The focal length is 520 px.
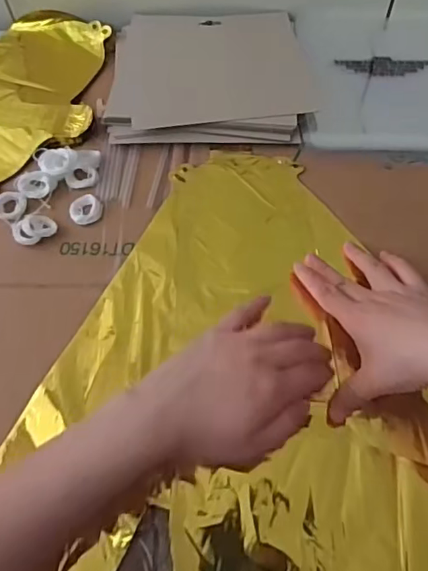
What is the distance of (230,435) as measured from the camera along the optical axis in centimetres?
36.5

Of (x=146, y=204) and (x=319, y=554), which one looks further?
(x=146, y=204)

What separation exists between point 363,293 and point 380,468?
12.0 cm

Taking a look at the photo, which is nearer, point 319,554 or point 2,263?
point 319,554

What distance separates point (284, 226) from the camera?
47.4 cm

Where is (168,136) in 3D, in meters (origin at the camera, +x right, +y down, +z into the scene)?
(-0.047, -0.152, 0.519)

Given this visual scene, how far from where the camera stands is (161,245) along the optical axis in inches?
18.65

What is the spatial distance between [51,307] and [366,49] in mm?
502

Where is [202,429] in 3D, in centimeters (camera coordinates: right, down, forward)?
(-0.6, 8.4, 35.7)

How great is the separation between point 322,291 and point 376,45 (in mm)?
391

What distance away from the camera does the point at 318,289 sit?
430mm

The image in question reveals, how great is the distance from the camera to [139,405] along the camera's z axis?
345 mm

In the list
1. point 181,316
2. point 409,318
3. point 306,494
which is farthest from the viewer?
point 181,316

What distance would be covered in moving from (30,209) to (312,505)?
33.1 centimetres

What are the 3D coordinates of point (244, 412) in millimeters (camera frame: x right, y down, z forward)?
(21, 76, 363)

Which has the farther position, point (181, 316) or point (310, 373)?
point (181, 316)

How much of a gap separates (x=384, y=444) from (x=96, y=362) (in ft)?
0.730

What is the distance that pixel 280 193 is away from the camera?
19.16 inches

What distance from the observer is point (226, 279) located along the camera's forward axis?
460 millimetres

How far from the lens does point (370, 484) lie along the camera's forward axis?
0.403 meters

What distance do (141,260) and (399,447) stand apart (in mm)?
247

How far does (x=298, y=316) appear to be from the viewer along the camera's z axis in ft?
1.460

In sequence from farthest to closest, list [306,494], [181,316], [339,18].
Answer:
1. [339,18]
2. [181,316]
3. [306,494]
